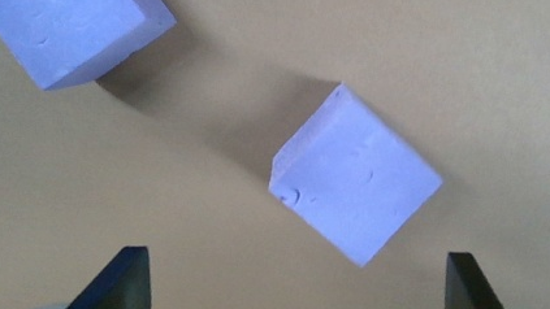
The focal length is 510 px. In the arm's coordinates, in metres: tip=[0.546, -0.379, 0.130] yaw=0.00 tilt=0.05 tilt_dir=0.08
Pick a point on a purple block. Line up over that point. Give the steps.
Purple block: pixel (68, 1)
Going straight down, the gripper lands at: (301, 202)
Error right in the image ~ -0.102 m
Error up in the image ~ 0.097 m
Image right, in the arm's axes = (cos(yaw), sin(yaw)) = (cos(0.00), sin(0.00)) = (1.000, 0.000)
Image up, in the arm's axes = (-sin(yaw), cos(yaw)) = (0.000, 1.000)
Move = error right * image right + error up * image up = -0.102 * (1.000, 0.000) + 0.097 * (0.000, 1.000) = (-0.102, 0.097) m
Target = tip + move = (0.546, -0.379) + (-0.102, 0.097) = (0.444, -0.282) m
Distance to move = sqrt((-0.102)**2 + 0.097**2) = 0.141 m
Lined up before the move (within 0.02 m)? 0.141 >= 0.02, so no
